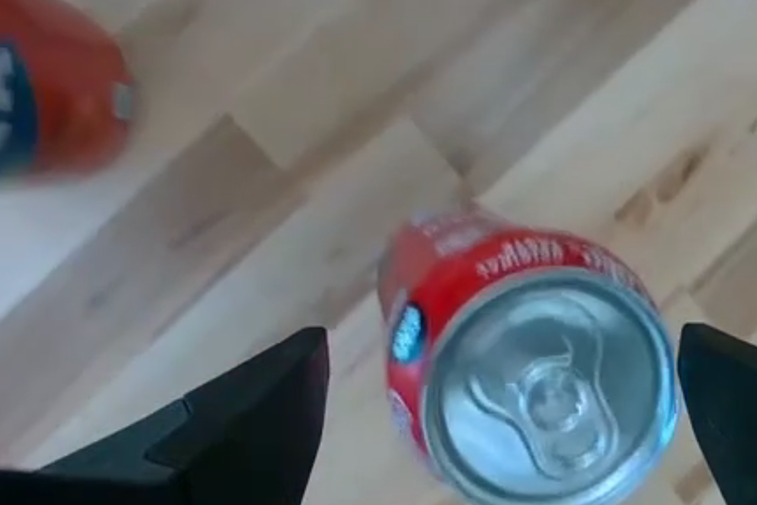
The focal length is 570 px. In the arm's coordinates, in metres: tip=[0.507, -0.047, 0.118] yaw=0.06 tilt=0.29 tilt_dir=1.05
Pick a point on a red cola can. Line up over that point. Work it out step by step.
Red cola can: pixel (532, 377)
Spot straight below the gripper: (500, 348)
Error right in the image ≈ 0.007 m
Error up in the image ≈ -0.006 m
Image right, in the arm's axes = (cos(yaw), sin(yaw)) = (cos(0.06), sin(0.06)) = (0.998, 0.060)
Image up, in the arm's axes = (-sin(yaw), cos(yaw)) = (-0.060, 0.998)
Move = error right * image right + error up * image up = 0.007 * (0.998, 0.060) + (-0.006) * (-0.060, 0.998) = (0.007, -0.006) m
Goal = tip + move = (0.507, -0.047) + (0.007, -0.006) = (0.514, -0.053) m
Distance to move = sqrt(0.007^2 + (-0.006)^2) = 0.009 m
Already lined up (within 0.02 m)? 0.009 < 0.02, so yes
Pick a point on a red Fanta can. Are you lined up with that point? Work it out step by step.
Red Fanta can: pixel (9, 81)
Spot straight below the gripper: (500, 348)
Error right in the image ≈ -0.110 m
Error up in the image ≈ 0.058 m
Image right, in the arm's axes = (cos(yaw), sin(yaw)) = (cos(0.06), sin(0.06)) = (0.998, 0.060)
Image up, in the arm's axes = (-sin(yaw), cos(yaw)) = (-0.060, 0.998)
Move = error right * image right + error up * image up = -0.110 * (0.998, 0.060) + 0.058 * (-0.060, 0.998) = (-0.113, 0.051) m
Goal = tip + move = (0.507, -0.047) + (-0.113, 0.051) = (0.394, 0.004) m
Distance to move = sqrt((-0.113)^2 + 0.051^2) = 0.124 m
Lined up (within 0.02 m)? 0.124 >= 0.02, so no
